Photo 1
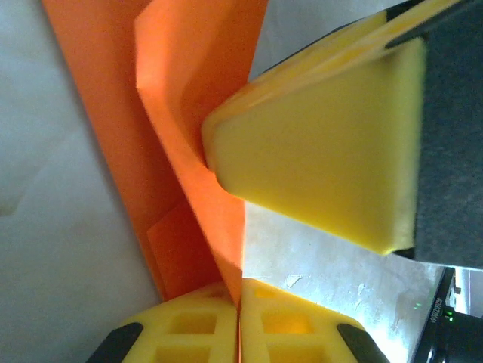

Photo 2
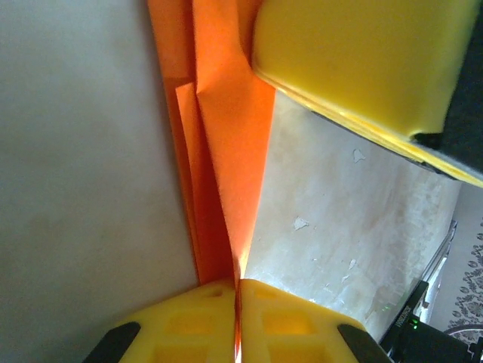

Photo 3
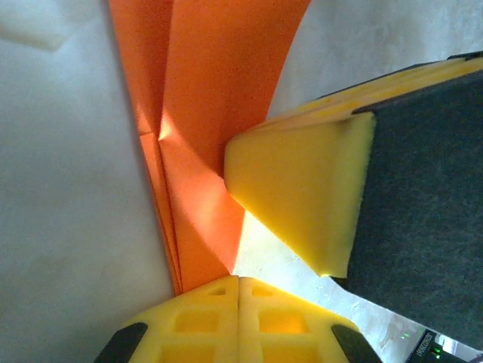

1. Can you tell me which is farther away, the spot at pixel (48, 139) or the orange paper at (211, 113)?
The orange paper at (211, 113)
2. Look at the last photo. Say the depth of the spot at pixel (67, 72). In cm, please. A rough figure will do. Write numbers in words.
Five centimetres
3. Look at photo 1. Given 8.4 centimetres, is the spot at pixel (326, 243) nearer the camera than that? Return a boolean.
False
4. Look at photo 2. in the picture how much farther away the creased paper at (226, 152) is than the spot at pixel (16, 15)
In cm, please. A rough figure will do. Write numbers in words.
Three centimetres
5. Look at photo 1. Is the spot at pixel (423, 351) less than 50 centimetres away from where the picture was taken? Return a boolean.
True
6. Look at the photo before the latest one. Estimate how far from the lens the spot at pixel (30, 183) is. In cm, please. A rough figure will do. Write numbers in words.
Five centimetres
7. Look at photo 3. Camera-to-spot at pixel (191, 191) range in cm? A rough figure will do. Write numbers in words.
Eight centimetres
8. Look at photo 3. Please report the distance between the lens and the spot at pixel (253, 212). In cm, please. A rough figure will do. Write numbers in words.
Seven centimetres
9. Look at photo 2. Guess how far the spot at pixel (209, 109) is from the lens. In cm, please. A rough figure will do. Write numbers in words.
Seven centimetres
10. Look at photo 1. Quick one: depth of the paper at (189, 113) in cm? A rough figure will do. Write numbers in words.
Eight centimetres
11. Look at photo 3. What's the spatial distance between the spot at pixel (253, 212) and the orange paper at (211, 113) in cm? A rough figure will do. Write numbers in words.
Three centimetres
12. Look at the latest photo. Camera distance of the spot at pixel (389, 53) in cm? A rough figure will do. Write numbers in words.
Fourteen centimetres
